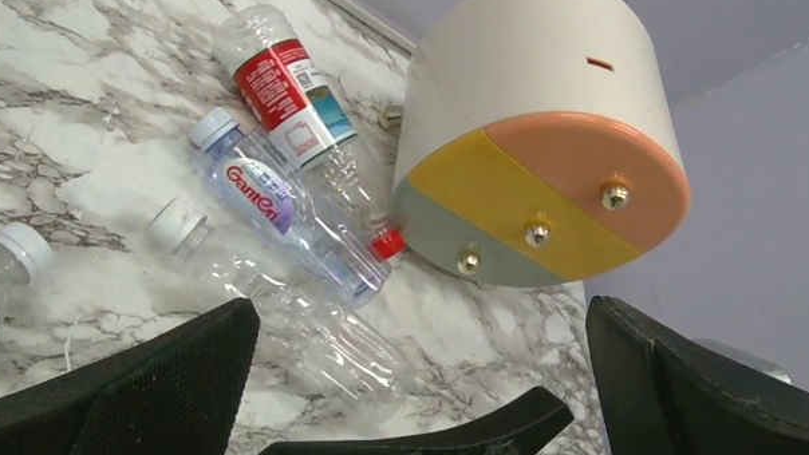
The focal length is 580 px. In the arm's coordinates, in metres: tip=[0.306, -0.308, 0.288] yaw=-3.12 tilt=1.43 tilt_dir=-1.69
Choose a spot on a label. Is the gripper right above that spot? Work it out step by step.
Label: at (283, 88)
Where the gripper would land: (90, 442)
Offset right in the picture ~ 0.056 m
Offset up in the picture ~ 0.262 m
Picture right, in the arm's axes = (cos(yaw), sin(yaw)) = (cos(-3.12), sin(-3.12)) = (-1.000, -0.022)
Picture up, in the arm's axes = (-sin(yaw), cos(yaw)) = (0.022, -1.000)
Move = offset right * picture right + offset up * picture up = 0.056 * (-1.000, -0.022) + 0.262 * (0.022, -1.000) = (-0.050, -0.263) m
Goal = tip + move = (0.306, -0.308) + (-0.050, -0.263) = (0.256, -0.571) m
Distance to move = sqrt((-0.050)**2 + (-0.263)**2) = 0.268 m
Lined up (within 0.02 m)? 0.268 >= 0.02, so no
